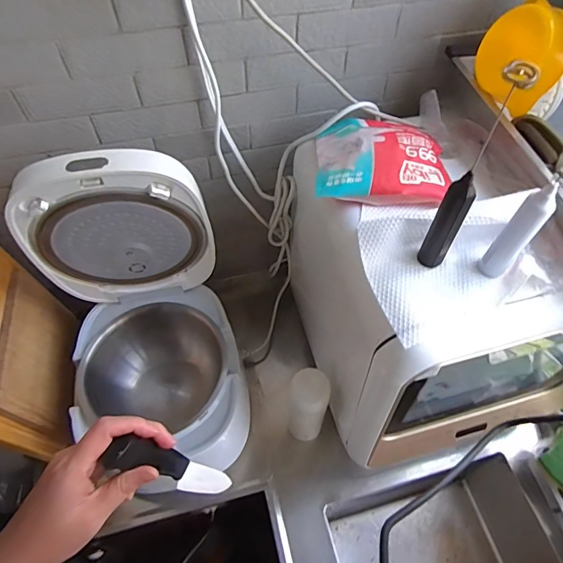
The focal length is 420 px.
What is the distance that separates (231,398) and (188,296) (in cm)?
21.1

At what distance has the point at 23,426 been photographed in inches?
25.44

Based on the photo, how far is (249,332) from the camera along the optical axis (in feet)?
3.130

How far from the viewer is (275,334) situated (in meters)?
0.934

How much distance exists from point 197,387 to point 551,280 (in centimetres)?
59.3

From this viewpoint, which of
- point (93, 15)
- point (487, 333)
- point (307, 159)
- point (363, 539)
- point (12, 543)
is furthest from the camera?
point (363, 539)

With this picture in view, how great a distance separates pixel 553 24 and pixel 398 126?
0.683 ft

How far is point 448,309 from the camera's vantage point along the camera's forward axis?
0.456 metres

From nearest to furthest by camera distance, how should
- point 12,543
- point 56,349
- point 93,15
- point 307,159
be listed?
point 12,543 < point 93,15 < point 307,159 < point 56,349

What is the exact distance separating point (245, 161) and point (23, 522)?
0.558 meters

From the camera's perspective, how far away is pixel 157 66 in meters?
0.558

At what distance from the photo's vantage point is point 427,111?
61.1cm

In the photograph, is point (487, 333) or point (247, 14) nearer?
point (487, 333)

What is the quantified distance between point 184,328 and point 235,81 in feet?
1.290

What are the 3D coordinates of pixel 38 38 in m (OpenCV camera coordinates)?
(-0.285, -0.285, 0.496)

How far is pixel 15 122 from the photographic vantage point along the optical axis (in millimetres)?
568

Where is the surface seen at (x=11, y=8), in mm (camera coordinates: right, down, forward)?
(-298, -302, 469)

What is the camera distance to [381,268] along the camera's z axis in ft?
1.576

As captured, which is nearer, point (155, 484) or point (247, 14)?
point (247, 14)

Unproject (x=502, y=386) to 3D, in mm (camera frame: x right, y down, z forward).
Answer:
(414, 197, 775)

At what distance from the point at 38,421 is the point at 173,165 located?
458 millimetres

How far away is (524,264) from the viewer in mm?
473

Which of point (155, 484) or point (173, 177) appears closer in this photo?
point (173, 177)
